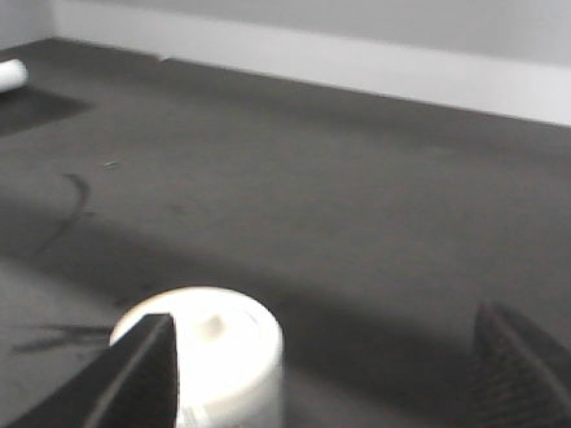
**Please compare pixel (468, 385) and pixel (513, 88) and say which is nearer to the camera.**
pixel (468, 385)

**Camera-wise, pixel (171, 385) or pixel (249, 360), which is closer?**
pixel (171, 385)

**How far does pixel (343, 88) lie from the point of view of this shot in cm? Digits only.**
94.0

**What is the Euclidean distance between pixel (115, 387) and pixel (513, 88) in cm? Digits only.**
81.8

**which is deeper pixel (202, 23) or pixel (115, 387)**
pixel (202, 23)

